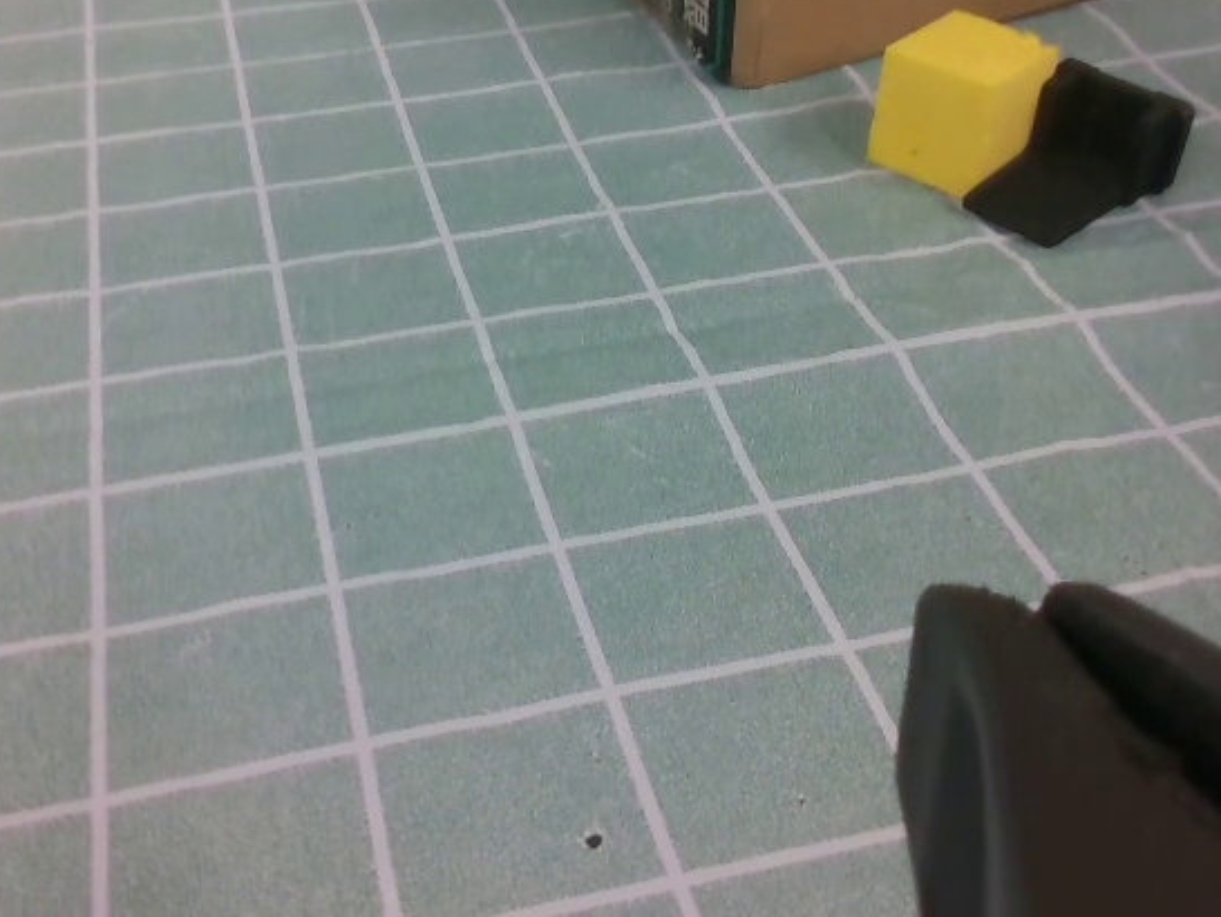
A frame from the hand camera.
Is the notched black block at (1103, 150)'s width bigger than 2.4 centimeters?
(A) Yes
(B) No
A
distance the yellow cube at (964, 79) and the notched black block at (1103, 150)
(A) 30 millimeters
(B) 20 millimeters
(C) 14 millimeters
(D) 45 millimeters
D
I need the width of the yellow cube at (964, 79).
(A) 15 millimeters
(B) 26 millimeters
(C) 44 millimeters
C
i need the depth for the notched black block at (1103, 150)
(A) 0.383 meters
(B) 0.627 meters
A
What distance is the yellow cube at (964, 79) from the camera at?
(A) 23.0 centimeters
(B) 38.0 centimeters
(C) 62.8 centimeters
B
